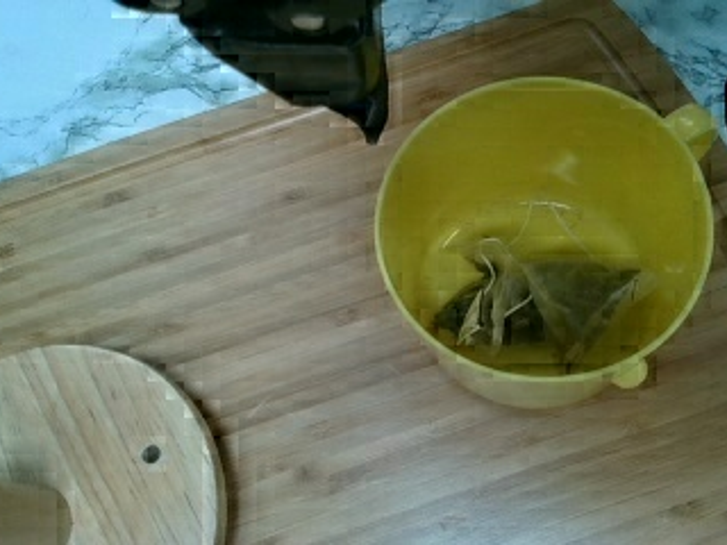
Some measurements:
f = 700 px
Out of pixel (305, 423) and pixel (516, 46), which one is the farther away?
pixel (516, 46)
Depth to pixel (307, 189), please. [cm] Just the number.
33.7
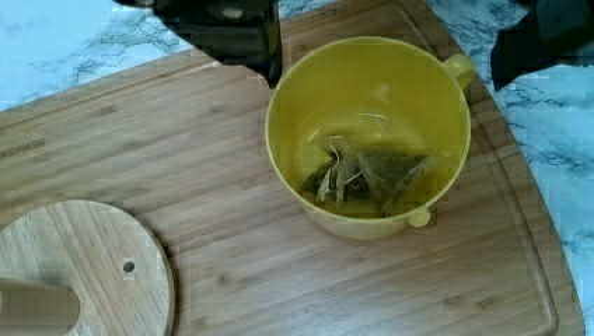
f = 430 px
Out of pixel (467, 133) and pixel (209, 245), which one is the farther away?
pixel (209, 245)
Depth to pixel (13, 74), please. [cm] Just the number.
39.0
